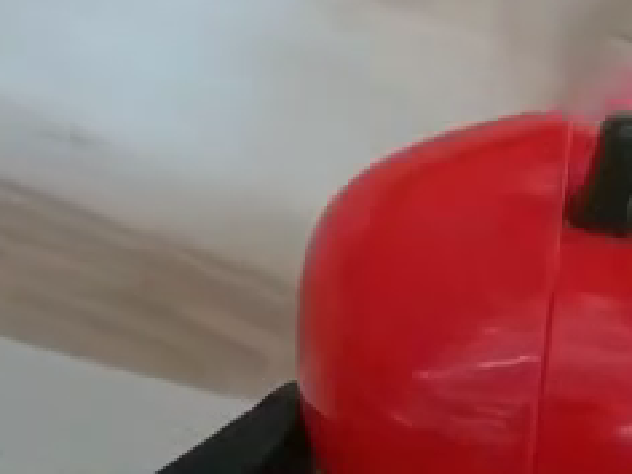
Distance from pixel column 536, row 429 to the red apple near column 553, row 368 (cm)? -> 0.6
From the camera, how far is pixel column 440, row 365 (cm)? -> 7.9
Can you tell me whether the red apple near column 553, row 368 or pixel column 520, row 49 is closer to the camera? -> red apple near column 553, row 368
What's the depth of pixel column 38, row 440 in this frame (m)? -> 0.183
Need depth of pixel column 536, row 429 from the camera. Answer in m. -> 0.076
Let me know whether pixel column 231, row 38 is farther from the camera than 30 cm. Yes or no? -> no
